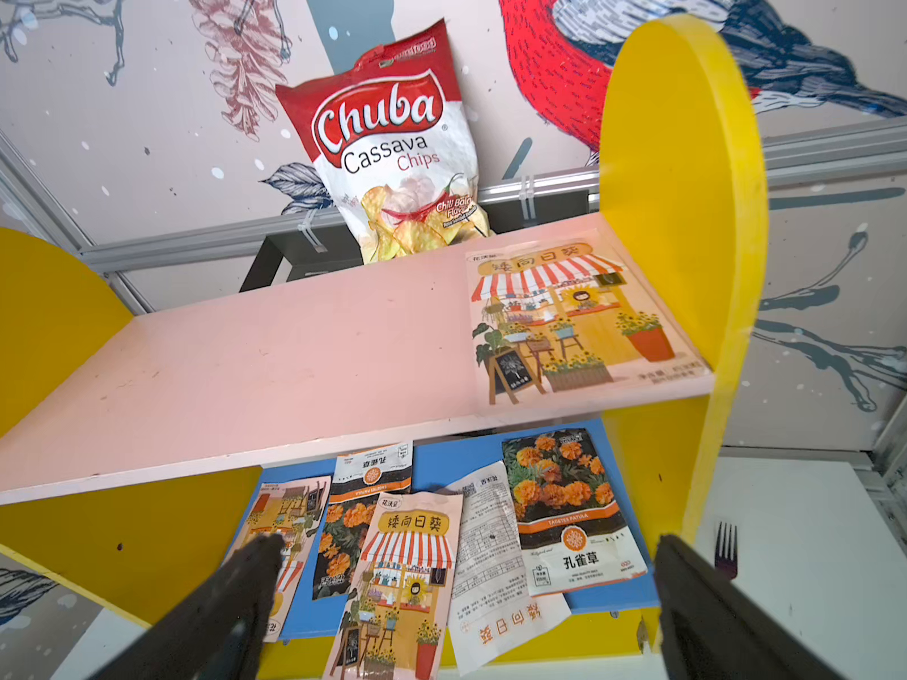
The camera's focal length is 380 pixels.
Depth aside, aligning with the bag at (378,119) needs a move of 8.4 cm left and 9.8 cm up.
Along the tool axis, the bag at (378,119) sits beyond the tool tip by 35.4 cm.
